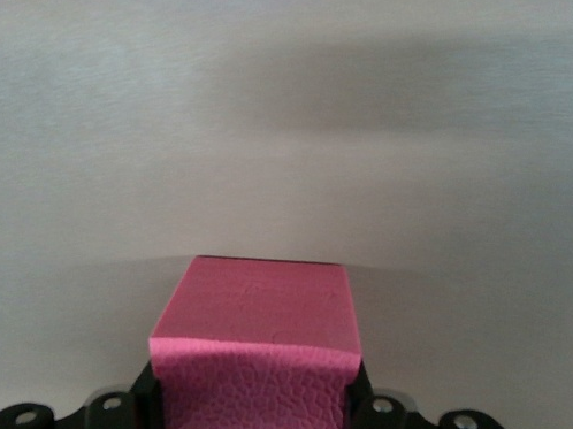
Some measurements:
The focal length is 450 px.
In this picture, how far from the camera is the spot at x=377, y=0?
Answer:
15.3 centimeters.
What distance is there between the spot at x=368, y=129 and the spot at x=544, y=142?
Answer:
6.7 centimeters.
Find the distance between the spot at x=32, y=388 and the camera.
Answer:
20.0 centimeters.
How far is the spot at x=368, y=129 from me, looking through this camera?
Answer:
16.6 centimeters.
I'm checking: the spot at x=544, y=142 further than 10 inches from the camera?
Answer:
No.
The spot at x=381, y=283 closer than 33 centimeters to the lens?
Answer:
Yes.
